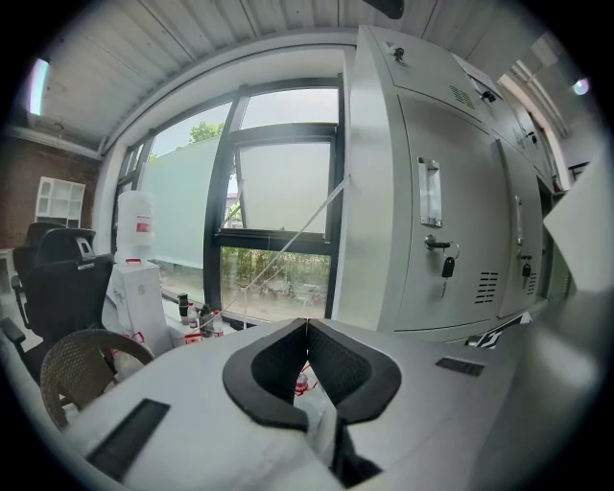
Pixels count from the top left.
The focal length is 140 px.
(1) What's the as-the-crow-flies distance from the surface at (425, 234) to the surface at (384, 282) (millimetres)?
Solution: 93 mm
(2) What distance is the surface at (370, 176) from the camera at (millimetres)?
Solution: 286 mm
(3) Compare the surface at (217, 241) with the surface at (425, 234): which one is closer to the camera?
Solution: The surface at (425, 234)
